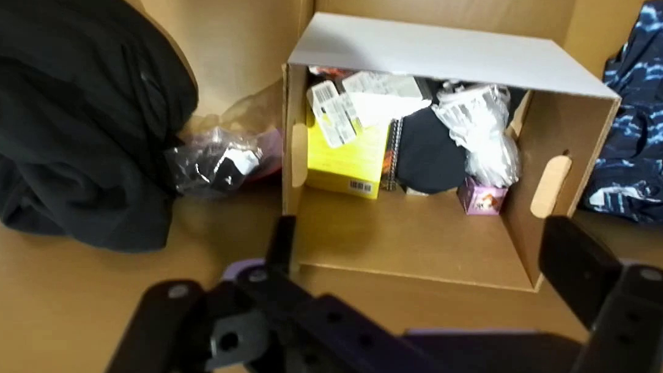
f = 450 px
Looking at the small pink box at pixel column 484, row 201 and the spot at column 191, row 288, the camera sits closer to the spot at column 191, row 288.
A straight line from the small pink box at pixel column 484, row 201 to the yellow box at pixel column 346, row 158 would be 258 millimetres long.
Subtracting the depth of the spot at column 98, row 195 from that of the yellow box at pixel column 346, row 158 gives 164 millimetres.
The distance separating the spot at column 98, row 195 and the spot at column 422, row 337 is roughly 634 millimetres.
